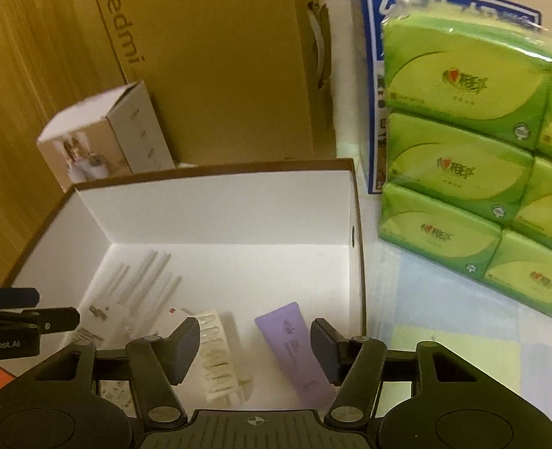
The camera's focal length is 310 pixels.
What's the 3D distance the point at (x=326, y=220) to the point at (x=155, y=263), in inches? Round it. approx 9 in
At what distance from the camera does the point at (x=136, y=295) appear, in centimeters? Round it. I'd estimate 34 cm.
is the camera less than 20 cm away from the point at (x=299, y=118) no
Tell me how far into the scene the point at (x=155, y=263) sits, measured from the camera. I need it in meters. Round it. 0.37 m from the camera.
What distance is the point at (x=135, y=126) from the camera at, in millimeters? The depth is 383 mm.
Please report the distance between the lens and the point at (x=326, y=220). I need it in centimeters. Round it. Estimated at 33 cm.
